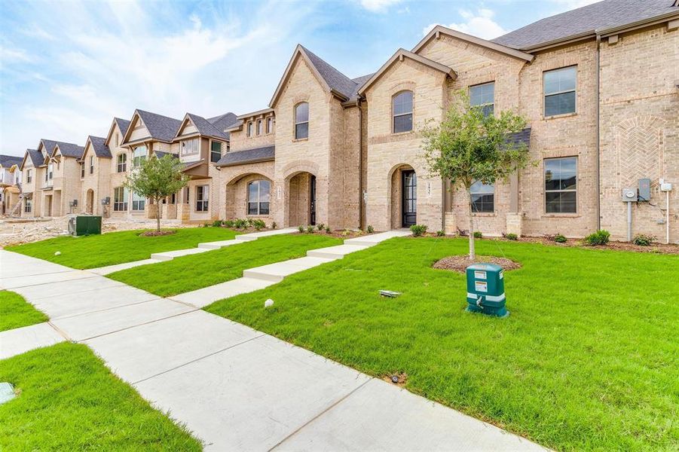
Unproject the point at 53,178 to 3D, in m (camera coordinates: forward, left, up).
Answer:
(35.00, 32.66, 5.39)

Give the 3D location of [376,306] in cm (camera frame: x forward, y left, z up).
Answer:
(519, -63, -136)

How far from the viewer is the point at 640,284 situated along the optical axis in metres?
5.78

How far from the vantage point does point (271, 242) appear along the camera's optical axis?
1267 centimetres

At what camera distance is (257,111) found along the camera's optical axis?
20344 millimetres

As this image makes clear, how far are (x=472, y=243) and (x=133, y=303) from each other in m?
7.75

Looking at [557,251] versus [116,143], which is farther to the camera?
[116,143]

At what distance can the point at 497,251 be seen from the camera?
911 centimetres

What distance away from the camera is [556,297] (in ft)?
17.0

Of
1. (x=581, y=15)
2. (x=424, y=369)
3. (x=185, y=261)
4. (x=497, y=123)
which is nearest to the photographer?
(x=424, y=369)

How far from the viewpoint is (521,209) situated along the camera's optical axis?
1230 cm

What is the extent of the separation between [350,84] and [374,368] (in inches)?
710

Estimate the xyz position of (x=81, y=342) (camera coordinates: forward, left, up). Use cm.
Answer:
(429, 362, -163)

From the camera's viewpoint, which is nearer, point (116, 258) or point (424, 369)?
point (424, 369)

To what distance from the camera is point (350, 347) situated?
3.86 m

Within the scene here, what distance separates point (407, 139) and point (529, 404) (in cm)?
1290

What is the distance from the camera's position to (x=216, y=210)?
79.6ft

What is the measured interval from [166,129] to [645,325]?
32.6m

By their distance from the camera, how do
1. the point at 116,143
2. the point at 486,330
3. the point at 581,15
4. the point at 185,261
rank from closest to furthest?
the point at 486,330, the point at 185,261, the point at 581,15, the point at 116,143

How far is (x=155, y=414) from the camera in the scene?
2.63 metres

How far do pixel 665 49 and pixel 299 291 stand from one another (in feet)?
47.0

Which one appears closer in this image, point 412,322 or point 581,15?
point 412,322

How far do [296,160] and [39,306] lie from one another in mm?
12746
